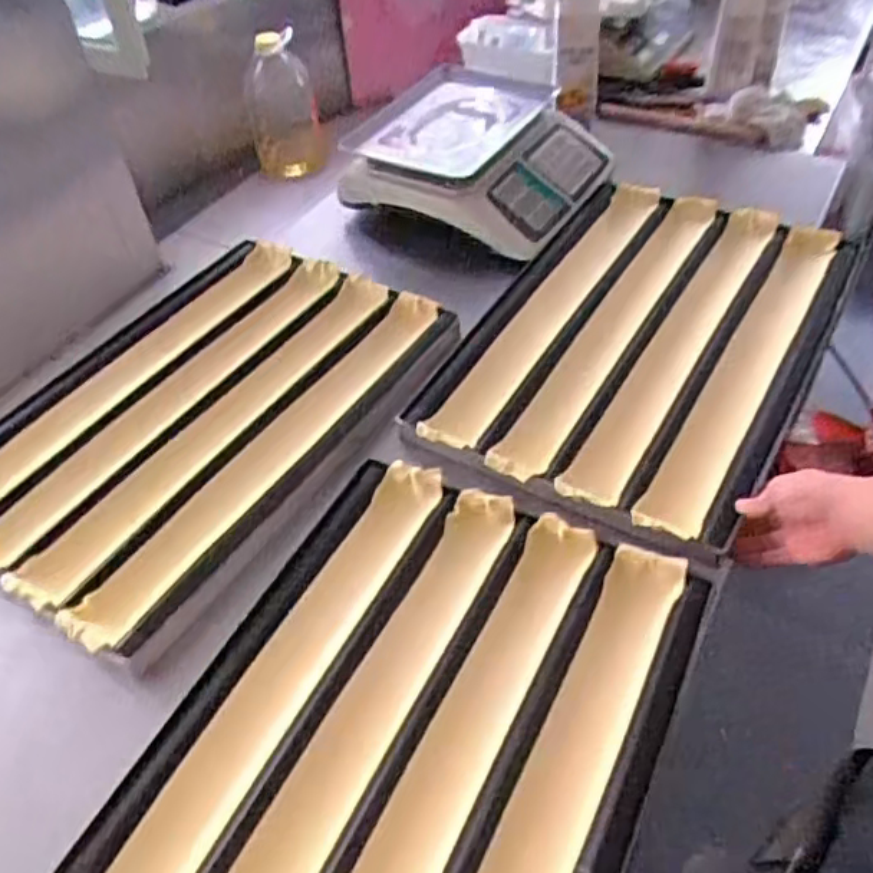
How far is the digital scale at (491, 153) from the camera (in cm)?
130.0
